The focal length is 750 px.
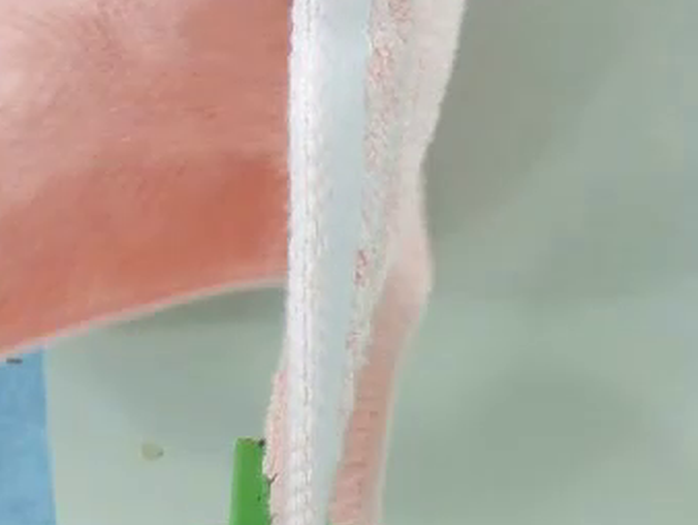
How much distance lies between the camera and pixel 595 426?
1.686 ft

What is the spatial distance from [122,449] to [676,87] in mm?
509

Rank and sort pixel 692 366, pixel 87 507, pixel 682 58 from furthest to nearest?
pixel 87 507
pixel 692 366
pixel 682 58

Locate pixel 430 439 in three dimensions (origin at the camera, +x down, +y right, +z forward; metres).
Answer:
(0.130, 0.061, 0.541)

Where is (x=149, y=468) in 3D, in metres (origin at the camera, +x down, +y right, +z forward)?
(0.172, -0.165, 0.596)

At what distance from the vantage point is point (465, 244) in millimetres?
505

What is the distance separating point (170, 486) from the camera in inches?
23.51

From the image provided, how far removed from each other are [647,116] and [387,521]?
35.5cm

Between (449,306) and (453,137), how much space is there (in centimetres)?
11.6

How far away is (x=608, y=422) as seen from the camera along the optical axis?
51.1cm

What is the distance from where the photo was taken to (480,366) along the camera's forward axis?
0.522m

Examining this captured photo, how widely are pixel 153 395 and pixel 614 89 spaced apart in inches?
16.27

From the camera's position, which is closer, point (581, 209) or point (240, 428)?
point (581, 209)

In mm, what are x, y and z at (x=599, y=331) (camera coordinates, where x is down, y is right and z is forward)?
(47, 174, 499)

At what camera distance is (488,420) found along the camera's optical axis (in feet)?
1.733

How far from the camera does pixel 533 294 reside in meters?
0.502

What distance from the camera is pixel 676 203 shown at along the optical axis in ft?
1.542

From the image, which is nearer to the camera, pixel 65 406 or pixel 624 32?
pixel 624 32

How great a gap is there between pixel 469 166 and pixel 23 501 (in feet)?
5.728

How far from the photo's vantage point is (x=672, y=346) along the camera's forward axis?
49.1 cm

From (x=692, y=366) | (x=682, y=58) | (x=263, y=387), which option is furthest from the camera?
(x=263, y=387)

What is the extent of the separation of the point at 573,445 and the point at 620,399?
4.8cm

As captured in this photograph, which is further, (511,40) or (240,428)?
(240,428)
